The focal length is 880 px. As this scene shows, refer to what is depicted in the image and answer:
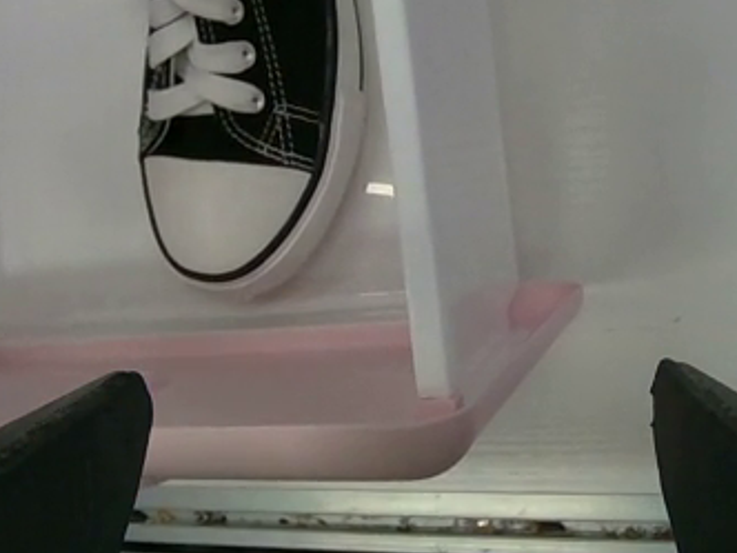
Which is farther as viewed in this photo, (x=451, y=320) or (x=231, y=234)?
(x=231, y=234)

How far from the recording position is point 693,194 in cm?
37.5

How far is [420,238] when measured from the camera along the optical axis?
0.197m

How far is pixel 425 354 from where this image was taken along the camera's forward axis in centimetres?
19.9

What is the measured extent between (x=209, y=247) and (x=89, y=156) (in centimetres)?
10.5

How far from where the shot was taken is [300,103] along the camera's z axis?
333mm

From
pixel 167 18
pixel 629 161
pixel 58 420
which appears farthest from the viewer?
pixel 629 161

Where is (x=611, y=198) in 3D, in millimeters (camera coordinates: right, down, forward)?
(110, -35, 389)

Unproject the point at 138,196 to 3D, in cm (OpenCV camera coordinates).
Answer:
(-10.5, -3.7, 41.0)

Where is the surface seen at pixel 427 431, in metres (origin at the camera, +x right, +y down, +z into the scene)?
(0.013, 0.033, 0.187)

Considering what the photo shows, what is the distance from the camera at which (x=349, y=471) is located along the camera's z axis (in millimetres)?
189

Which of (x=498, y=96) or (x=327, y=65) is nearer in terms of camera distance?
(x=327, y=65)

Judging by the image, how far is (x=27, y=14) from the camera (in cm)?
41.8

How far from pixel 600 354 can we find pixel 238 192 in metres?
0.177

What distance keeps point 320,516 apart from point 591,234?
19.9cm

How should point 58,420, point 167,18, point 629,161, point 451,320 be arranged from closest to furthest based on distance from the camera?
point 58,420 → point 451,320 → point 167,18 → point 629,161

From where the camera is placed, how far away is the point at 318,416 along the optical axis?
0.201m

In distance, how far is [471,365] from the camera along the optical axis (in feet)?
0.740

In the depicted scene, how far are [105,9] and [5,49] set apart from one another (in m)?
0.059

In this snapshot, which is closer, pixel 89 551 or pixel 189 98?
pixel 89 551

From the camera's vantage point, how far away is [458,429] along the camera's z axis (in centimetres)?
19.2

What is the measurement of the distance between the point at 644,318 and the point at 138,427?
0.286 metres

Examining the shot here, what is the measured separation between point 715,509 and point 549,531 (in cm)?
30.6
